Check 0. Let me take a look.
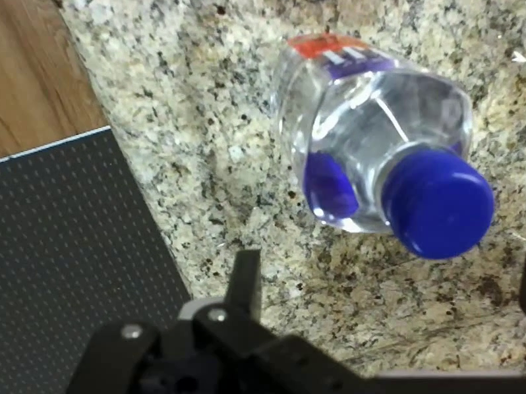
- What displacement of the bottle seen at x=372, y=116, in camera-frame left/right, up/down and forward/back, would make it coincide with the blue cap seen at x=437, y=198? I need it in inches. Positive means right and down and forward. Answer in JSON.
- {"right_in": 0.6, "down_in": 1.1, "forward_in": -1.0}
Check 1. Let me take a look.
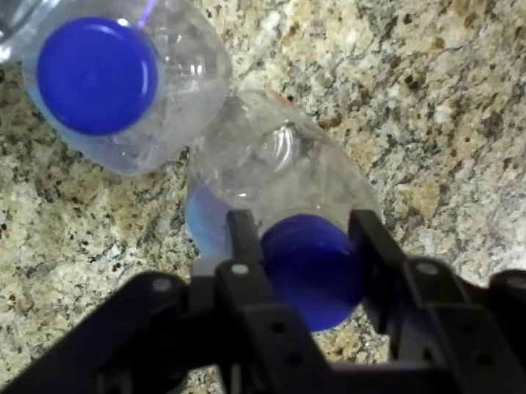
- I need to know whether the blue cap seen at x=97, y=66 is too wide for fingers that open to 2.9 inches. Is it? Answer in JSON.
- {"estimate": false}
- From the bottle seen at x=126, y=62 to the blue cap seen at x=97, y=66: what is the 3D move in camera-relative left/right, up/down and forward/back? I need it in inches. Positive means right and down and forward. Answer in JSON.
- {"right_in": -0.3, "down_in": 0.0, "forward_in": 0.0}
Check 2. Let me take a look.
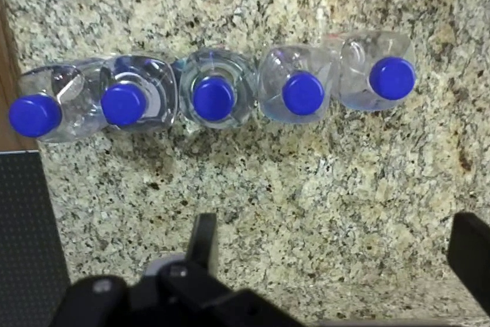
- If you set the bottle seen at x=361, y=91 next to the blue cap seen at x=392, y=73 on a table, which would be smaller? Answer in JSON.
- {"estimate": "blue cap"}
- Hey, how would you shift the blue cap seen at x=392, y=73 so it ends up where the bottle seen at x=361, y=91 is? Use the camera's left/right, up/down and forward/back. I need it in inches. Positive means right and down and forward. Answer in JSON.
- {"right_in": -0.4, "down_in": 0.1, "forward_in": 1.7}
